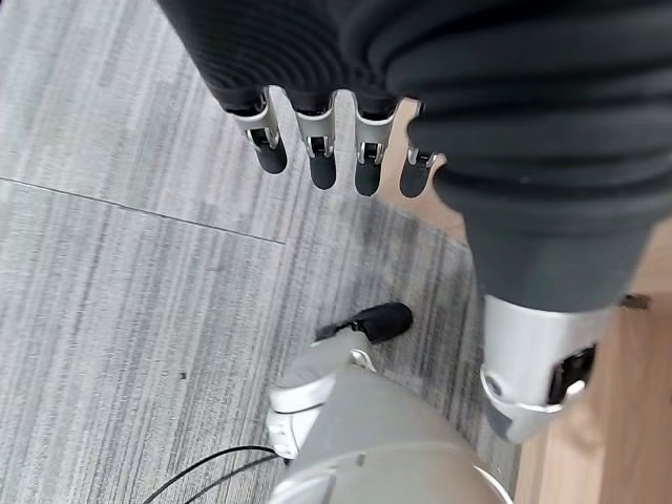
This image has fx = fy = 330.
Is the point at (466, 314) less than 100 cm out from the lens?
yes
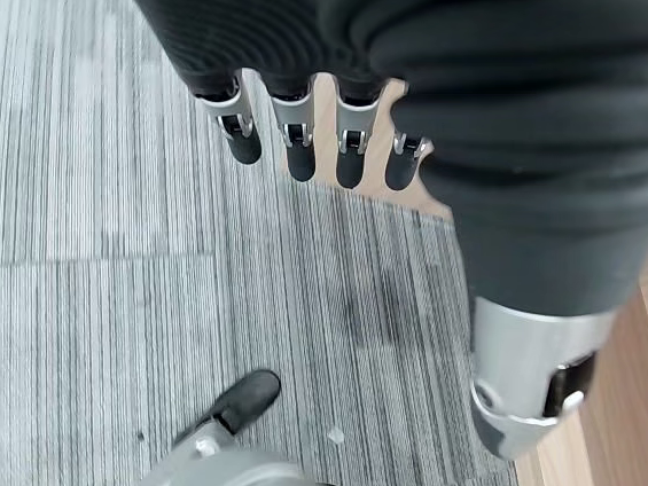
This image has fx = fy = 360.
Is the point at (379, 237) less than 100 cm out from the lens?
yes
